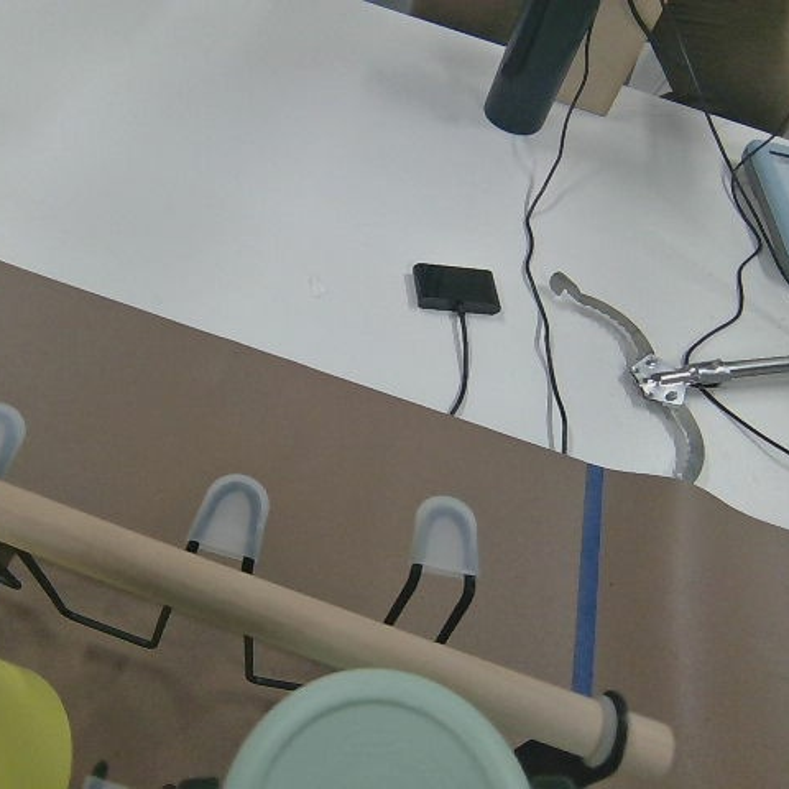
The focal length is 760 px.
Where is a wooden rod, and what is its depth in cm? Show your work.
Position in the image: (530, 707)
Edges: (182, 614), (203, 558)
Span in the image = √((203 - 182)² + (614 - 558)²) = 60 px
Actual span ≈ 1.5 cm
Depth = focal length × actual span / span in the image = 760 × 1.5 / 60 = 19.0 cm
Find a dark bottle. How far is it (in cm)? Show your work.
Position in the image: (553, 25)
Edges: (508, 44), (566, 72)
Span in the image = √((566 - 508)² + (72 - 44)²) = 64 px
Actual span ≈ 6.8 cm
Depth = focal length × actual span / span in the image = 760 × 6.8 / 64 = 80.8 cm
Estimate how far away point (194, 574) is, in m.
0.188
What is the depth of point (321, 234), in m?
0.693
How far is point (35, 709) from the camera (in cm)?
22.6
